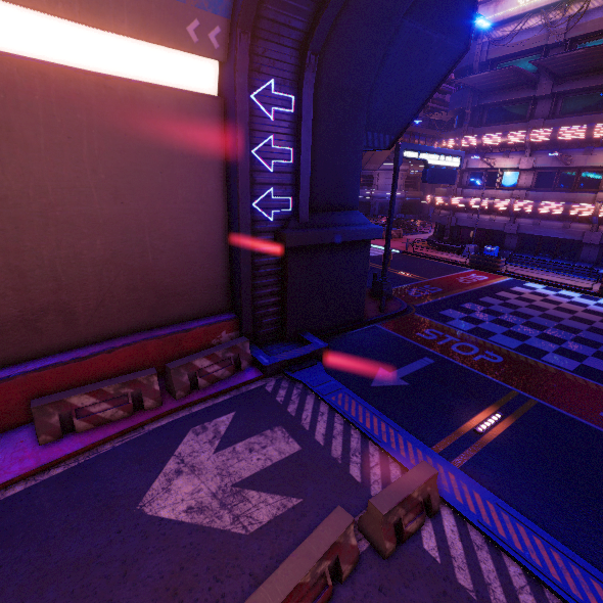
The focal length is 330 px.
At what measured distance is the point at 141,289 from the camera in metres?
9.07

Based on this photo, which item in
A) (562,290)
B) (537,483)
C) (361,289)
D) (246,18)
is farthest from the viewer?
(562,290)

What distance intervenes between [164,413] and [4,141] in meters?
6.68

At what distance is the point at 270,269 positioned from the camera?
10809mm

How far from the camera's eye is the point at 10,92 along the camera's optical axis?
6.31 m

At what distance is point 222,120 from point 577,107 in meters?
25.3

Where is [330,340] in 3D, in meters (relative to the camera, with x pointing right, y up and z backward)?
(1.10, -1.48, -12.37)

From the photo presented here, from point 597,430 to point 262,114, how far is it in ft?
39.4

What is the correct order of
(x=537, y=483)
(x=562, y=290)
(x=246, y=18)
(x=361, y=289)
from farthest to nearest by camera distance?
1. (x=562, y=290)
2. (x=361, y=289)
3. (x=246, y=18)
4. (x=537, y=483)

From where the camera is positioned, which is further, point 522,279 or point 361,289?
point 522,279

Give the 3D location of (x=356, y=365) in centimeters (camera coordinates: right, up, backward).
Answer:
(179, -209, -1076)

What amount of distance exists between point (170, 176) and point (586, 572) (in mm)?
11459

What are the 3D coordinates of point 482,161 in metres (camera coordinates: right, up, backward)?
(14.63, 11.26, -26.24)

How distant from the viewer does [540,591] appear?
4.92 meters

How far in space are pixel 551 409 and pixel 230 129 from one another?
11607 mm

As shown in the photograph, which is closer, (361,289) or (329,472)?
(329,472)

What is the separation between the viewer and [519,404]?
911cm

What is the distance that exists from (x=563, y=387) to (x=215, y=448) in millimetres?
10200

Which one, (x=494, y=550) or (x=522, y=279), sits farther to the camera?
(x=522, y=279)

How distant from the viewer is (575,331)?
45.8 feet

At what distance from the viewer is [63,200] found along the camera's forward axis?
737 cm

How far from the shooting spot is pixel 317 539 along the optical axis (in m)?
4.70

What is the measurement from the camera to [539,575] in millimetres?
5036
